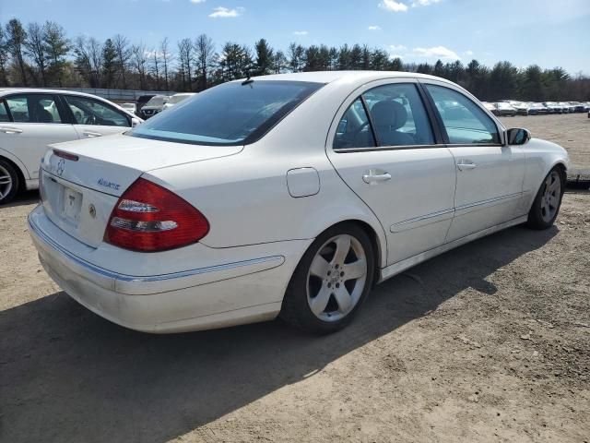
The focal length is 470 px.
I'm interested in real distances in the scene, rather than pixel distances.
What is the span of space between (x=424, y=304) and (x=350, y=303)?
684 mm

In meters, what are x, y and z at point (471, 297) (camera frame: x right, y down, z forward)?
(1.31, 0.56, 3.47)

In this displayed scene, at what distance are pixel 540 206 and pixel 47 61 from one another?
75022 millimetres

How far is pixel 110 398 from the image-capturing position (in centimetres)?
232

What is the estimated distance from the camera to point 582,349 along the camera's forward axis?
279 centimetres

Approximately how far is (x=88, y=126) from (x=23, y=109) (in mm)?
824

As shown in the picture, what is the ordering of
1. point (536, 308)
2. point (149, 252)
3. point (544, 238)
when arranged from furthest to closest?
point (544, 238) → point (536, 308) → point (149, 252)

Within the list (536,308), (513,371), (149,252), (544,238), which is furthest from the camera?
(544,238)

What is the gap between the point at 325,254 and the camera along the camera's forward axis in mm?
2824

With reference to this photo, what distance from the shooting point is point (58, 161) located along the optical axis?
107 inches

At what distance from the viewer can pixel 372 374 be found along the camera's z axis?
2547 millimetres

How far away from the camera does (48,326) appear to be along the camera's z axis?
300cm

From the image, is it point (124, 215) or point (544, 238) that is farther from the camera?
point (544, 238)

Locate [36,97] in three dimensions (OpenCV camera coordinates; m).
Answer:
(-3.57, -1.71, 6.45)

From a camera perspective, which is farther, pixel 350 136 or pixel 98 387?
pixel 350 136

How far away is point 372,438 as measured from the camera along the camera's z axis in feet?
6.86

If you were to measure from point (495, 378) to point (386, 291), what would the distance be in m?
1.17

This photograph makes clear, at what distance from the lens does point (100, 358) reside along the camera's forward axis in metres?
2.66

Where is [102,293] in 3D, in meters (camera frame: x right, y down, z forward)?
(-0.91, 0.34, 2.22)

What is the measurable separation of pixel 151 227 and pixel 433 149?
218 cm

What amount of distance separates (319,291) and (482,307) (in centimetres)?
129

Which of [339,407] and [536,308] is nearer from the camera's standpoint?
[339,407]

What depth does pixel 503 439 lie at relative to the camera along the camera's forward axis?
208 centimetres
